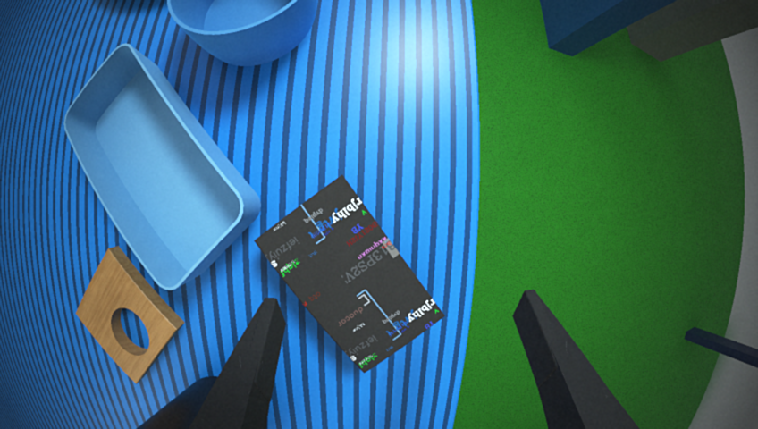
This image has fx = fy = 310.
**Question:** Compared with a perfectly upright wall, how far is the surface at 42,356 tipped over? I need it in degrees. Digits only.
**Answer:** 90

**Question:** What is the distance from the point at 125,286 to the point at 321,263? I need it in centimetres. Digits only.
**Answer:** 13.6

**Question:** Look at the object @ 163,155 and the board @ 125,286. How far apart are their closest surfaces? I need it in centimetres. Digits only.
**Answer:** 2.9

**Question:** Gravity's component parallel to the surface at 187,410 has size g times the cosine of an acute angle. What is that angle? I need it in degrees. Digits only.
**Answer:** 9

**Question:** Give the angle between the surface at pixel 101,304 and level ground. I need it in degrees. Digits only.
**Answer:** 0

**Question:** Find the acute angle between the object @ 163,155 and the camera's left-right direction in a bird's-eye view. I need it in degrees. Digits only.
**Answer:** 48

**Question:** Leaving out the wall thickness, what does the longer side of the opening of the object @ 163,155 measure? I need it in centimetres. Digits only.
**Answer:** 13.8

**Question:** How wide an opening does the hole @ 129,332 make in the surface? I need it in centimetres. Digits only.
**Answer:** 3.5

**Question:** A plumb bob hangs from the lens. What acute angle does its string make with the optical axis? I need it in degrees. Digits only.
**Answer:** 8

